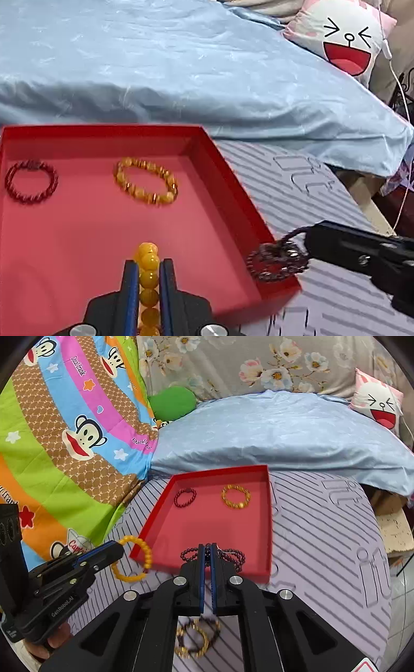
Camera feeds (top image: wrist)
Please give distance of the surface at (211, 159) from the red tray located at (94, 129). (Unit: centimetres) approx 14.0cm
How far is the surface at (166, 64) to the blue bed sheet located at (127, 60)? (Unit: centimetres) I get 7.6cm.
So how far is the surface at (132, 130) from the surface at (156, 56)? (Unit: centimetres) ~29.0cm
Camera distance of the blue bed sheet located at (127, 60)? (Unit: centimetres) The depth is 55.4cm.
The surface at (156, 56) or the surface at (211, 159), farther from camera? Farther: the surface at (156, 56)
